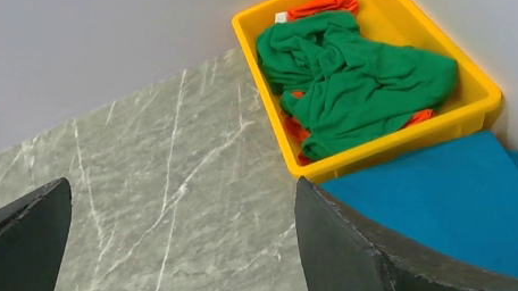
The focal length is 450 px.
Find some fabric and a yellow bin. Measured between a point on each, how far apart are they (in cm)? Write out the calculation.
Fabric: at (332, 0), depth ≈ 74.8 cm
Yellow bin: at (390, 18), depth ≈ 70.1 cm
Difference in the image plane ≈ 8.8 cm
Depth difference = 74.8 - 70.1 = 4.7 cm
Total distance = √(difference in the image plane² + depth difference²) = √(8.8² + 4.7²) = 10.0 cm
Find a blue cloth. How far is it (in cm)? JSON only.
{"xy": [464, 197], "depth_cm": 47.2}
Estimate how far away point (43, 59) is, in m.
0.795
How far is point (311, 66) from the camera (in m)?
0.630
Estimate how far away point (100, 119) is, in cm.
85.6
